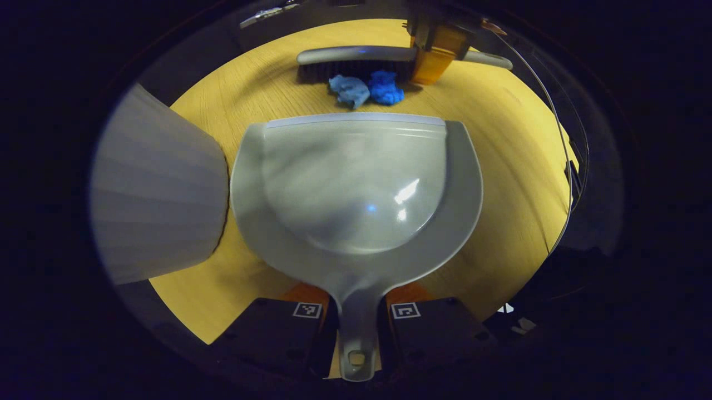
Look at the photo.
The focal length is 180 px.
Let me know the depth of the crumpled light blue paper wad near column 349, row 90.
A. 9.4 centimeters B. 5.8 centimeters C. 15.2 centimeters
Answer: C. 15.2 centimeters
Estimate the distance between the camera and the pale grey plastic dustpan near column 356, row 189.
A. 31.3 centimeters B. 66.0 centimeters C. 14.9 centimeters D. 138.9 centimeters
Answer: C. 14.9 centimeters
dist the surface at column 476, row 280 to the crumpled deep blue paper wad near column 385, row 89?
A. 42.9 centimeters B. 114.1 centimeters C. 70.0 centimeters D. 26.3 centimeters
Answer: D. 26.3 centimeters
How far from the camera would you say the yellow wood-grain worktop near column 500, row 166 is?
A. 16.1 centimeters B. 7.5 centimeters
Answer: A. 16.1 centimeters
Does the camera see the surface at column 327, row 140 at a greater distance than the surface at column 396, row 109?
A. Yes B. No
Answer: B. No
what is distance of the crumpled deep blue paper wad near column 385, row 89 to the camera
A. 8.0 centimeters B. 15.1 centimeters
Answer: B. 15.1 centimeters
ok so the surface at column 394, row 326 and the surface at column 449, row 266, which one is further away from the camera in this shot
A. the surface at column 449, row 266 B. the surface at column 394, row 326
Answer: A. the surface at column 449, row 266
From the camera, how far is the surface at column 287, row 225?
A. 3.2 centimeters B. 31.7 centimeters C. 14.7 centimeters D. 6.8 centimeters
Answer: C. 14.7 centimeters
